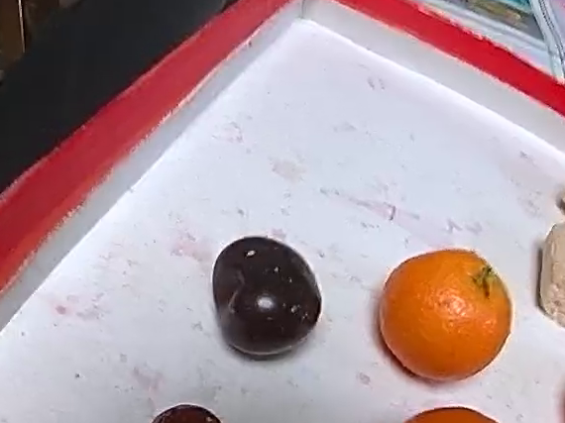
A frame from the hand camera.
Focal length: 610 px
- With the gripper opened to 11mm, will the dark fruit at x=264, y=287 fit between the fingers? Reply YES or NO.
- NO
